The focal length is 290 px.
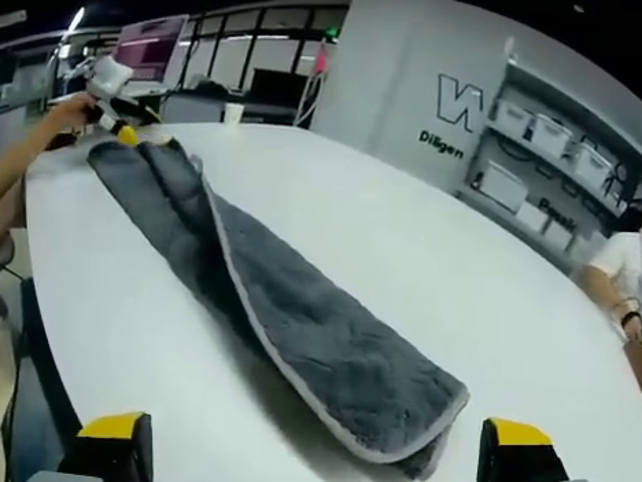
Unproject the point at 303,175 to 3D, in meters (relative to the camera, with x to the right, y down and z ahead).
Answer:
(-0.036, -0.146, 0.629)

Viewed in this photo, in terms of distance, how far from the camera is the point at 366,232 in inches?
17.86

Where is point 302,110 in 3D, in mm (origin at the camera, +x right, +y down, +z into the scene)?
(-181, -1423, 2925)

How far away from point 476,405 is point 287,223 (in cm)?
31.9

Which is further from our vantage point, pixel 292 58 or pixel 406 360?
pixel 292 58

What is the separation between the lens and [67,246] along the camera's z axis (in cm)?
22.7

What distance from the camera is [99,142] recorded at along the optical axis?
0.565m

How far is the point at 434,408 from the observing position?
0.511 feet

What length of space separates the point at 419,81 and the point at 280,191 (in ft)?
8.737

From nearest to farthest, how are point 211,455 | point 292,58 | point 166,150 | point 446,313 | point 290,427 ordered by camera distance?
point 211,455 < point 290,427 < point 446,313 < point 166,150 < point 292,58

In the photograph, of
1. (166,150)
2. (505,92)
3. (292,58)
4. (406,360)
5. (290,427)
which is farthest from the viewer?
(292,58)

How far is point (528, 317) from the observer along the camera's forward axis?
1.293ft

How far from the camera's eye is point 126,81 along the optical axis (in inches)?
16.06

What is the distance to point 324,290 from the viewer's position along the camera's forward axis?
0.866ft

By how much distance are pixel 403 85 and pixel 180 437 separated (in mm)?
3059

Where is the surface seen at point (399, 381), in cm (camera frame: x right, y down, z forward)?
(5.4, 9.1, 17.3)

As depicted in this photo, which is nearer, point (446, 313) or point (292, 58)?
point (446, 313)

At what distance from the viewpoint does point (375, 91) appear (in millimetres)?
2584

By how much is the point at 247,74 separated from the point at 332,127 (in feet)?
7.864

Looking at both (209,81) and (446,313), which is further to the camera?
(209,81)

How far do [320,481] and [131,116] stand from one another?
664 mm

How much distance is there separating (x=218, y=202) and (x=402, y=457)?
361mm

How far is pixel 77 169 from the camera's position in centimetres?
39.8
